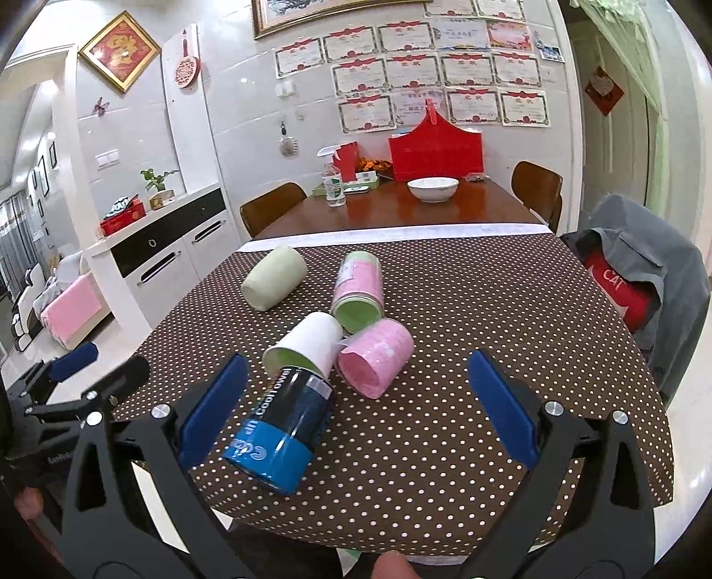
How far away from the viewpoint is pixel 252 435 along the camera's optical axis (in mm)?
176

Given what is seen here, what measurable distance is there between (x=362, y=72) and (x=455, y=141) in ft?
1.957

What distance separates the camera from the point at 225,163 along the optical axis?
1478mm

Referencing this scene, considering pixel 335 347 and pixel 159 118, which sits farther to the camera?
pixel 159 118

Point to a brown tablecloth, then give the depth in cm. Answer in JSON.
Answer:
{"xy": [463, 354], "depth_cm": 29.4}

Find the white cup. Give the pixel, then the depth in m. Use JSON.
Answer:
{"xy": [307, 345], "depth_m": 0.266}

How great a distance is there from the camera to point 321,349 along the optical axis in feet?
0.889

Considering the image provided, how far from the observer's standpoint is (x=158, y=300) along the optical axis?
105.9cm

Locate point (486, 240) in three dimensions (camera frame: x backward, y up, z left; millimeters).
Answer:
(-532, 78, -272)

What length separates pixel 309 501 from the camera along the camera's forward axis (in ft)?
0.565

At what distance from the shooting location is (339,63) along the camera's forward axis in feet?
3.537

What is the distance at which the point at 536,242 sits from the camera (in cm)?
48.8

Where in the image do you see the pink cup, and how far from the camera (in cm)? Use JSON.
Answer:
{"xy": [376, 358], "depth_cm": 24.7}

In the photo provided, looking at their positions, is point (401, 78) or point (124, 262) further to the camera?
point (401, 78)

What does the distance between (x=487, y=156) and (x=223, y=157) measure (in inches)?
60.64

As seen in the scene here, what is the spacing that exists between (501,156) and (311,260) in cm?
116.8

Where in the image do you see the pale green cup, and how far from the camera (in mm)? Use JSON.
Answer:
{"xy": [273, 278], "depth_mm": 423}

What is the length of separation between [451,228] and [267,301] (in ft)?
1.434

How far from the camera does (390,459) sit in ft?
0.662

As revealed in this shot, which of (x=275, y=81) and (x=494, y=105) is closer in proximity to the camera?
(x=494, y=105)

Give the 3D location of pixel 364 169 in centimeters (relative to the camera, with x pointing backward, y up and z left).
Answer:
(-122.2, 50.7, -3.3)
